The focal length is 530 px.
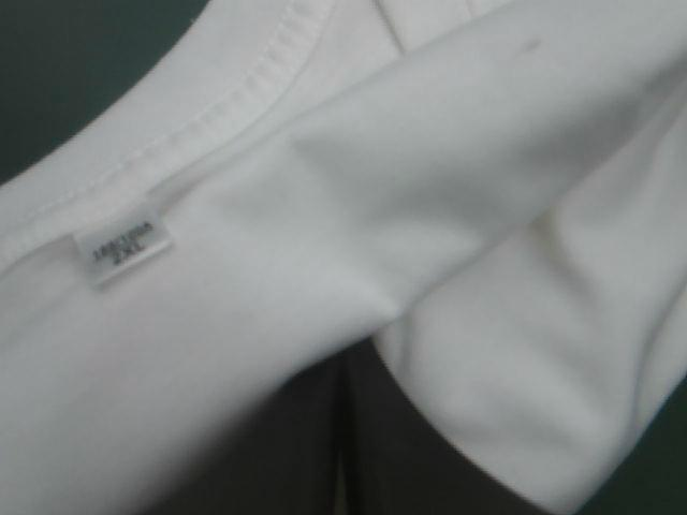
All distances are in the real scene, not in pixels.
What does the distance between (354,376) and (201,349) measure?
2.8cm

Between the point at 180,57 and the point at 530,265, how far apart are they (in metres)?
0.094

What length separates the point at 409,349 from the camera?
0.387 feet

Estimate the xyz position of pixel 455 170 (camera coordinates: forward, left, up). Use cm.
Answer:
(11.3, -2.5, 1.3)

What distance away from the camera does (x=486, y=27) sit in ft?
0.405

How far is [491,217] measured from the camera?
119 millimetres

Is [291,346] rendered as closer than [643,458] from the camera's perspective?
Yes

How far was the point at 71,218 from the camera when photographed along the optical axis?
10.3 centimetres

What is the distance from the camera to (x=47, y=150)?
119 millimetres

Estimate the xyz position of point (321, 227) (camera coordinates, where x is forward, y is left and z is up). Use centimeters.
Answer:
(10.7, 0.4, 0.1)

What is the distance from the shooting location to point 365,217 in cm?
10.9

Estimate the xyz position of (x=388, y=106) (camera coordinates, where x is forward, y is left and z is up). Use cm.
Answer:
(11.4, -1.0, 2.7)

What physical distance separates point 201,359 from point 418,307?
0.050 metres

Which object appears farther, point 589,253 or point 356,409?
point 589,253

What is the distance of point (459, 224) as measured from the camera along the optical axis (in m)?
0.116

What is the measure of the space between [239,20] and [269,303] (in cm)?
6.5

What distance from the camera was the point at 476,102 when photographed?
116 mm

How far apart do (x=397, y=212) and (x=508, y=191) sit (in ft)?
0.090

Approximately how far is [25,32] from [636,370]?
0.159 metres

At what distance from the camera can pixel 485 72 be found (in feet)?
0.390
